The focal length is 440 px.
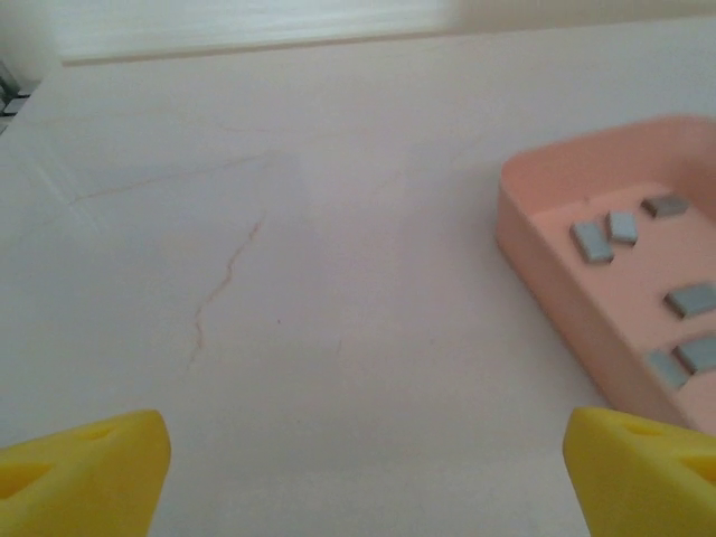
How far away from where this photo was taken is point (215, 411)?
0.19 metres

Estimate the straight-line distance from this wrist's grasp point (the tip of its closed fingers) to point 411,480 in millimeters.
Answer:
90

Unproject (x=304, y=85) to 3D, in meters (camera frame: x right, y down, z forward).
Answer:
(-0.044, -0.149, 0.360)

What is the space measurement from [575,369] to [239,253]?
0.18 meters

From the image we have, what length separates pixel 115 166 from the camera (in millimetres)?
305

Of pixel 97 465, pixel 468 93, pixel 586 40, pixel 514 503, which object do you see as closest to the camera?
pixel 97 465

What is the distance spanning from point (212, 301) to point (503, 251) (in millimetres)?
153

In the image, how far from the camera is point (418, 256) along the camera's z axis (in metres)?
0.24

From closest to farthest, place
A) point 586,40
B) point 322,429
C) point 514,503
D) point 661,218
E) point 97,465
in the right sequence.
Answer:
point 97,465 < point 514,503 < point 322,429 < point 661,218 < point 586,40

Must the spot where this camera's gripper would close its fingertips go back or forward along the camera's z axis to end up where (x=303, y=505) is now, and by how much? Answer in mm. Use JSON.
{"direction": "forward", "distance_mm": 71}

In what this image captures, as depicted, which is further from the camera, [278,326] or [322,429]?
[278,326]

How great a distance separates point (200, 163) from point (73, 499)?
0.27 m

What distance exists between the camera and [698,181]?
0.24 metres

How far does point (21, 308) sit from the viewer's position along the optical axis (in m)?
0.23

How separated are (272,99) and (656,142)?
10.45 inches

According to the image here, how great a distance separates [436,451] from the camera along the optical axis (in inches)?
6.84

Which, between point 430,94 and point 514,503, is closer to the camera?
point 514,503

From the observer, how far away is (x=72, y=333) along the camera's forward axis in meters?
0.22

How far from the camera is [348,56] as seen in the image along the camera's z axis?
1.272ft

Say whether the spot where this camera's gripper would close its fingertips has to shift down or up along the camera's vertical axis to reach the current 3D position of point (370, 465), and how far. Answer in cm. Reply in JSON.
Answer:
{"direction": "down", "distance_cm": 4.3}

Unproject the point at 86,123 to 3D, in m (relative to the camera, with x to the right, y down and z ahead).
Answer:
(-0.213, -0.113, 0.342)

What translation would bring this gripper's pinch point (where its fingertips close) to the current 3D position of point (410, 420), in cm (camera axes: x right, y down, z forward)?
(2.0, 2.8, 8.9)

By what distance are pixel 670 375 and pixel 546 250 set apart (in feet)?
0.24

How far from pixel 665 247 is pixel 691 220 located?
32mm

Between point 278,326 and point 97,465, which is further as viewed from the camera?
point 278,326

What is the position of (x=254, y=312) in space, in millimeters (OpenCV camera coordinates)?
(-52, 23, 221)

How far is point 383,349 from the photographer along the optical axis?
0.20 m
